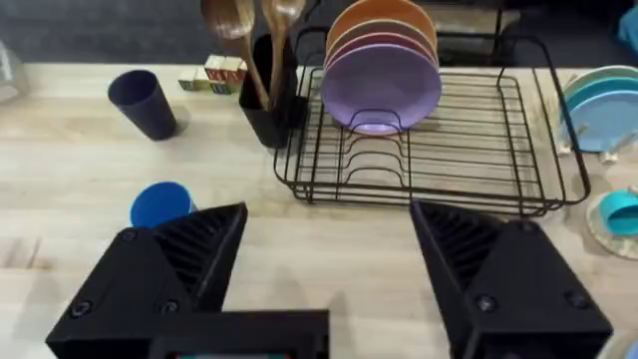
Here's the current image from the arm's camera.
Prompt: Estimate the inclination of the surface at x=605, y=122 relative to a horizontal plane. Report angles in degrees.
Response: about 80 deg

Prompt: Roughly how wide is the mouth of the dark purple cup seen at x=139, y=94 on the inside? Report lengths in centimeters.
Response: about 7.0 cm

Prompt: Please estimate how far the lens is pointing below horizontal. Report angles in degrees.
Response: about 61 deg

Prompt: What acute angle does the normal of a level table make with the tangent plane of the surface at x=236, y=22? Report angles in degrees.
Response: about 51 deg

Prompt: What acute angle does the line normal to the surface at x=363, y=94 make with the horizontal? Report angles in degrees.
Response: about 11 deg

